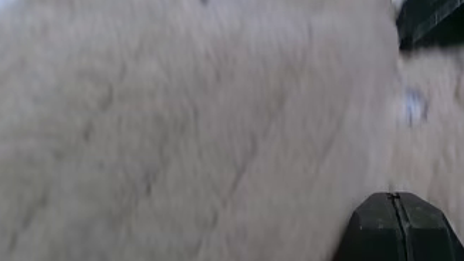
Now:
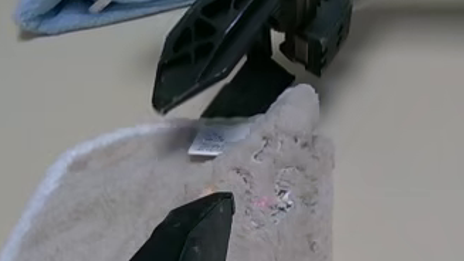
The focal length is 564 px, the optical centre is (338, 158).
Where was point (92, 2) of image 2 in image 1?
out of view
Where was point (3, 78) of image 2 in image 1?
out of view
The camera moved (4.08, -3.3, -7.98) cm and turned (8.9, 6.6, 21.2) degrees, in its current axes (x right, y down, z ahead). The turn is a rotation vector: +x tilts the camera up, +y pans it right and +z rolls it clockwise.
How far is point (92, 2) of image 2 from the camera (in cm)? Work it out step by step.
In image 1: out of view, so can't triangulate
Depth: about 43.6 cm
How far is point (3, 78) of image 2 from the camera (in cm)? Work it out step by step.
In image 1: out of view, so can't triangulate
Depth: about 38.8 cm
